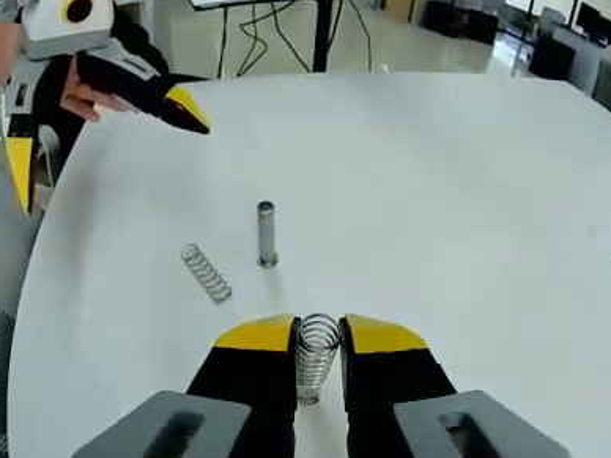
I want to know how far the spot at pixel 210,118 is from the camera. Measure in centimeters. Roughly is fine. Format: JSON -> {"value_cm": 43}
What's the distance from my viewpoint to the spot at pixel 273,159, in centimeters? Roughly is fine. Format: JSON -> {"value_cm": 37}
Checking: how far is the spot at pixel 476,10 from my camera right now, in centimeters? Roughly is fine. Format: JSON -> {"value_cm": 357}
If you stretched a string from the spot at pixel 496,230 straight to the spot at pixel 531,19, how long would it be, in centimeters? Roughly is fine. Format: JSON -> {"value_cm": 545}
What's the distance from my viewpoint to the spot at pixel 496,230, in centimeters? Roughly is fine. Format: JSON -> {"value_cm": 31}
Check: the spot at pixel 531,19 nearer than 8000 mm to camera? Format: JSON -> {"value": true}
